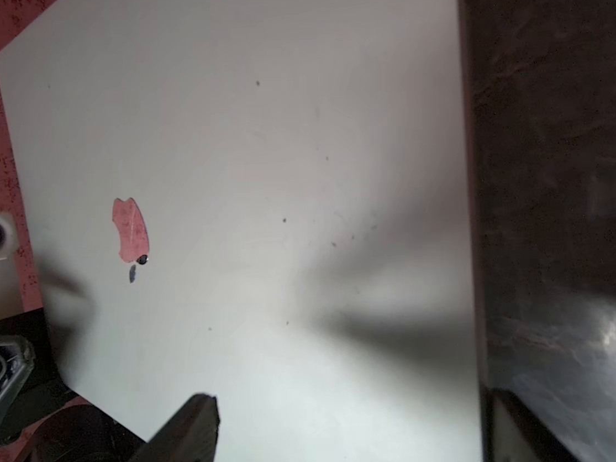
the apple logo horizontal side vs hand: left
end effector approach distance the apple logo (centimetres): 8.9
